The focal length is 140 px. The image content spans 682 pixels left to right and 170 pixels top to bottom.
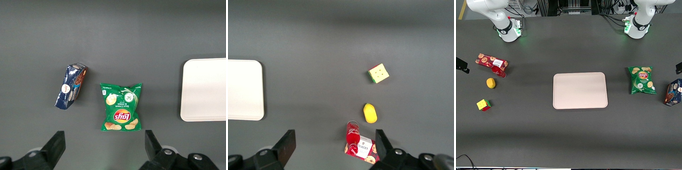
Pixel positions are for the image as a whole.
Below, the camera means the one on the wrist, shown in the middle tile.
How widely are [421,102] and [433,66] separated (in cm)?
16.1

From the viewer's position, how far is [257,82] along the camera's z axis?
0.59m

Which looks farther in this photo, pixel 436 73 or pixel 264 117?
pixel 264 117

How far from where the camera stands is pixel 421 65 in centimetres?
56.4

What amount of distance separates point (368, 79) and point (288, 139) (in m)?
0.49

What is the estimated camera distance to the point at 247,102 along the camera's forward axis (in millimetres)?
604

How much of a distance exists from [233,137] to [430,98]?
90.3 centimetres

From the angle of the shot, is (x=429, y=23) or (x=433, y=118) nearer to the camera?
(x=429, y=23)

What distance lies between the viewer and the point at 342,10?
0.55m

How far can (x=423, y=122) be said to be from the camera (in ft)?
1.94

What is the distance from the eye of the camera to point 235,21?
0.57m

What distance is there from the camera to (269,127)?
2.019ft

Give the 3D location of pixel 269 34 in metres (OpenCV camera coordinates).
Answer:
(-0.307, -0.212, 0.569)

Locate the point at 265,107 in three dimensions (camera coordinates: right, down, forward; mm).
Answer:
(-345, 100, 606)

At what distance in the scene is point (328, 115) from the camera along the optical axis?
0.60 meters

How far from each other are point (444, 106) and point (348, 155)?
1.551 feet

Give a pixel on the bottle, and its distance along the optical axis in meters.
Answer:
(352, 137), 0.469 meters

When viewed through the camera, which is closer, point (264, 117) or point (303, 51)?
point (303, 51)
